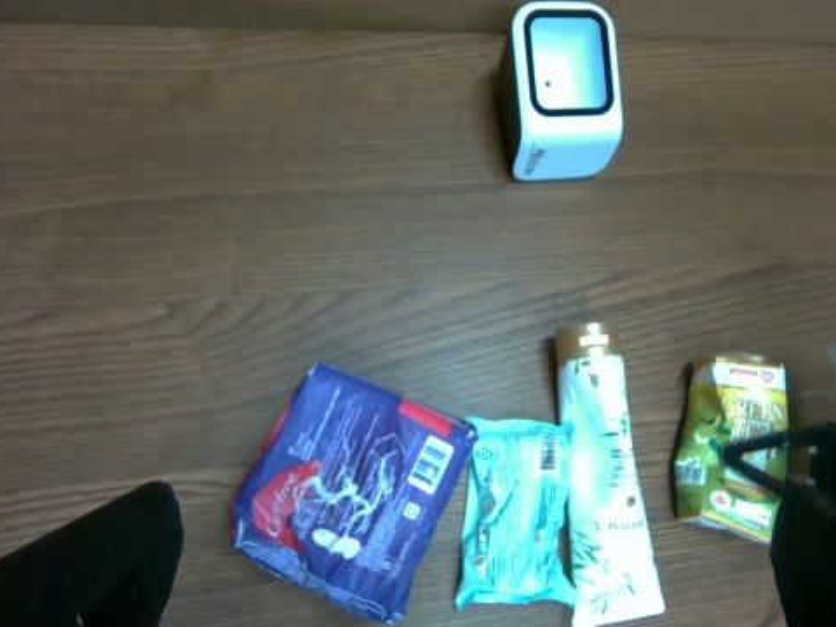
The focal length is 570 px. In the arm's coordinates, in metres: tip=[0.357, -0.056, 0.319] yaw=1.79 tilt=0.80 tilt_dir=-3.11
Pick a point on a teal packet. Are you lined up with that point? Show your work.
Teal packet: at (512, 573)
Where the gripper would land if it went straight down: (381, 509)
Offset right in the picture ≈ 0.092 m
Offset up in the picture ≈ -0.040 m
Picture right, in the arm's axes = (cos(yaw), sin(yaw)) = (cos(1.79), sin(1.79)) = (-0.217, 0.976)
Picture up, in the arm's axes = (-sin(yaw), cos(yaw)) = (-0.976, -0.217)
Move = offset right × picture right + offset up × picture up = 0.092 × (-0.217, 0.976) + (-0.040) × (-0.976, -0.217) = (0.019, 0.098) m
New position = tip + move = (0.357, -0.056) + (0.019, 0.098) = (0.376, 0.042) m
Length of the move = √(0.019² + 0.098²) = 0.100 m
Lined up (within 0.02 m)? 0.100 ≥ 0.02, so no
